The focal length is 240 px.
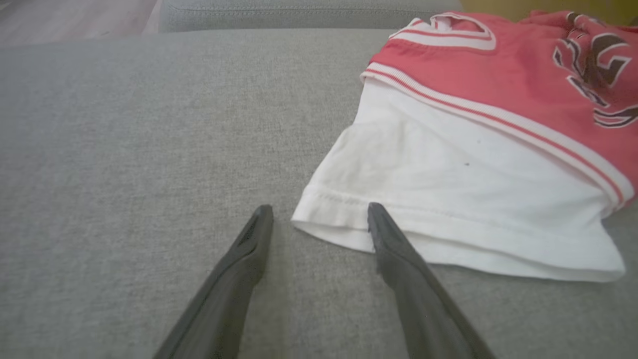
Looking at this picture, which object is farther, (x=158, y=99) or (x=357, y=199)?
(x=158, y=99)

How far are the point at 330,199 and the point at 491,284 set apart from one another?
72 mm

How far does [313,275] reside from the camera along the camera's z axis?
9.3 centimetres

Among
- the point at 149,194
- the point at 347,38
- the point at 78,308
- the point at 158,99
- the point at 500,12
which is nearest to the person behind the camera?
the point at 78,308

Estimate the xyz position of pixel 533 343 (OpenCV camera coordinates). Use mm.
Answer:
(78, 56, 85)

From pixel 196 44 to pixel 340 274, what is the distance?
21.5cm

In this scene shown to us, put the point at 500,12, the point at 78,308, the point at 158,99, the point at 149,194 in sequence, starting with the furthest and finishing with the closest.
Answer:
the point at 500,12, the point at 158,99, the point at 149,194, the point at 78,308

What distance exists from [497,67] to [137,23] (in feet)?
4.372

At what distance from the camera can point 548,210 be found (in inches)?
4.08

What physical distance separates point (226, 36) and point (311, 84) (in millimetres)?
113

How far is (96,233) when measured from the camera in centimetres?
9.6

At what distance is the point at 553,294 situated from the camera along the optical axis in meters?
0.094

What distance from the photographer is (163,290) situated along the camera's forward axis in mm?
86

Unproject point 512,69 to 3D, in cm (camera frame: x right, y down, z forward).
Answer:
(13.9, -8.8, 17.0)

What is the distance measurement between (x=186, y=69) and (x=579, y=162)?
0.777 ft

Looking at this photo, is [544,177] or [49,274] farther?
[544,177]

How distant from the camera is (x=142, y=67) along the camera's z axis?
16.9 centimetres

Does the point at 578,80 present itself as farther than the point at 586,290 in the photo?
Yes

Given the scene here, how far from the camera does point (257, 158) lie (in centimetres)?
12.2

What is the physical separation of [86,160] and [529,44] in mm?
303

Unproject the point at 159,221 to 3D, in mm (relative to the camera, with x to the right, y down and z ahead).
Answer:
(-67, 13, 101)

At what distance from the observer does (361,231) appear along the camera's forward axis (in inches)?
3.97

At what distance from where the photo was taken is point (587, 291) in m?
0.096
